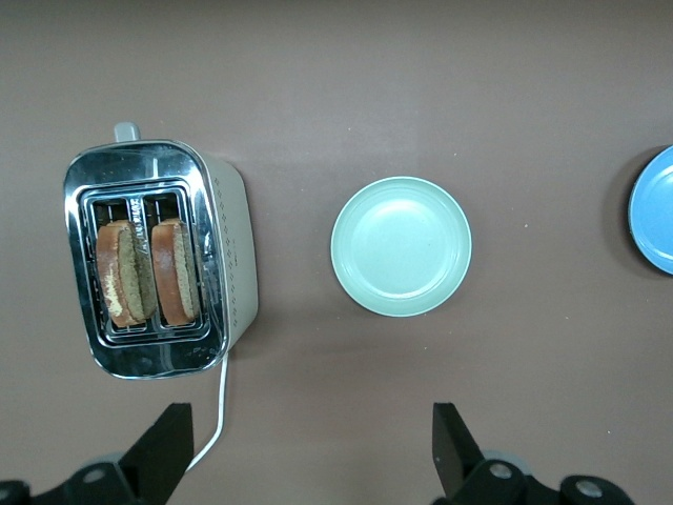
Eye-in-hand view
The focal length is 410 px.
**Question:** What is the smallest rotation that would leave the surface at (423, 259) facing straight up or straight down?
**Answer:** 2 degrees

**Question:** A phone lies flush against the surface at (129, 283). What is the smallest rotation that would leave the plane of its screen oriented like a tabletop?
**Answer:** 87 degrees

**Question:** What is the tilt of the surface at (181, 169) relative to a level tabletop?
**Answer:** 9 degrees

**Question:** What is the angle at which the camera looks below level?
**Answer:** 84 degrees

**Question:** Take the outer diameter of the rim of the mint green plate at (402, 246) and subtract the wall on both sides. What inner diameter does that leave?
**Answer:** 18.2 cm

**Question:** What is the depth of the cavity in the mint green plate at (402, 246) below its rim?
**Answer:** 1.4 cm

